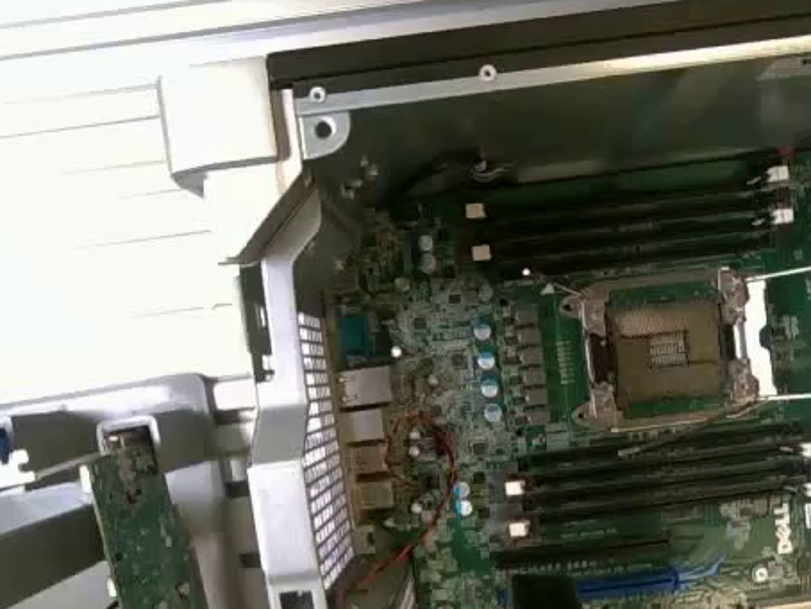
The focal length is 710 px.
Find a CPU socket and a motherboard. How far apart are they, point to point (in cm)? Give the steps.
CPU socket: at (665, 359), depth ≈ 35.3 cm
Motherboard: at (635, 384), depth ≈ 35.4 cm
Difference across the image ≈ 2.0 cm
Depth difference = 35.4 - 35.3 = 0.1 cm
Total distance = √(difference across the image² + depth difference²) = √(2.0² + 0.1²) = 2.0 cm
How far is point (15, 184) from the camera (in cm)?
37.4
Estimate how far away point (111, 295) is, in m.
0.377
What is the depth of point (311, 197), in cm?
21.9
